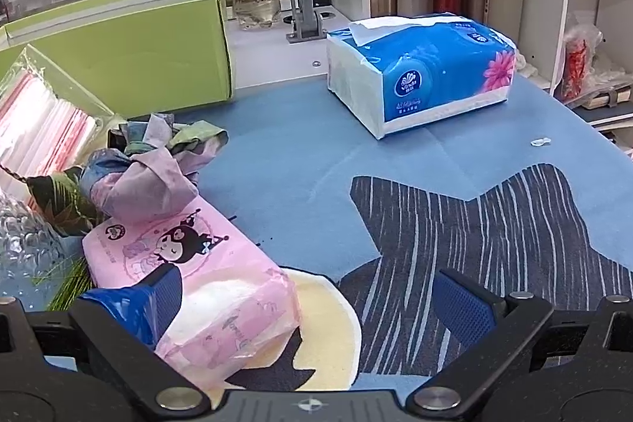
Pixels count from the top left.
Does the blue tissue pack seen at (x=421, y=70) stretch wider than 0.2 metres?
No.

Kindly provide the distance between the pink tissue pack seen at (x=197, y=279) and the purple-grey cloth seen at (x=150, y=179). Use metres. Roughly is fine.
0.05

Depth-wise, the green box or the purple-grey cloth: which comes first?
purple-grey cloth

